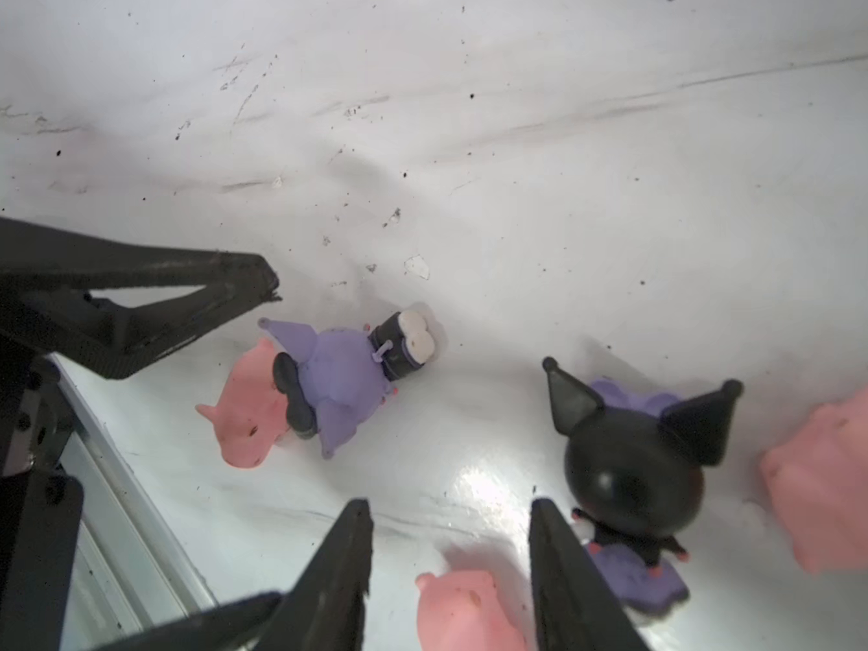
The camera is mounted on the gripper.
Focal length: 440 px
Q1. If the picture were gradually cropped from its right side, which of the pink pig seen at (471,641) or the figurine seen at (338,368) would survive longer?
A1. The figurine.

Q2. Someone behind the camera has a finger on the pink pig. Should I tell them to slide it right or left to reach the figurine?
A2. Left.

